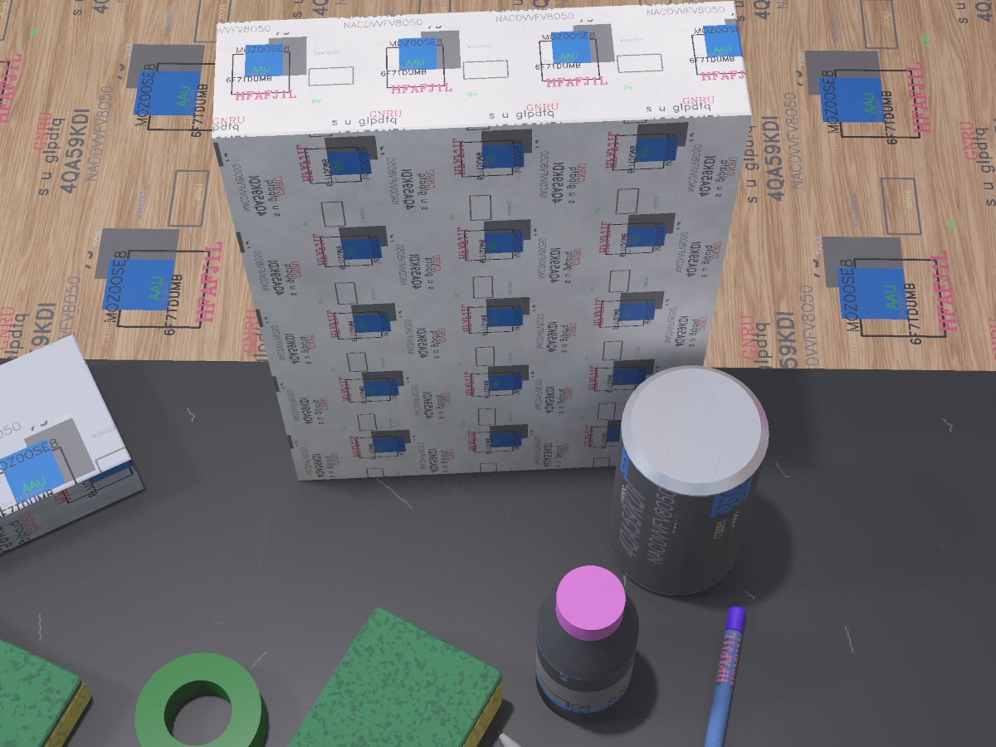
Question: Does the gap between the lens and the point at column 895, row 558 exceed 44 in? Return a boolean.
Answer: false

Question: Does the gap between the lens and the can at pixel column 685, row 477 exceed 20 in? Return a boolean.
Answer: true

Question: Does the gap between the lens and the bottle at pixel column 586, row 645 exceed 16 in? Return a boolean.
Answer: true

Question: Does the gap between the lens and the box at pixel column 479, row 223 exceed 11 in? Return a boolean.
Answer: true

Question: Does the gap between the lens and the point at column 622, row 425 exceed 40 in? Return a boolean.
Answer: false

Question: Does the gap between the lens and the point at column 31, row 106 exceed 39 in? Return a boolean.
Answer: true

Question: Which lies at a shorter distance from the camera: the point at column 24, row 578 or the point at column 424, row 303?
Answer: The point at column 424, row 303 is nearer.

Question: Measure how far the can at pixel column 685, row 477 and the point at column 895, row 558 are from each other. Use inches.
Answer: Estimated: 6.7 in.

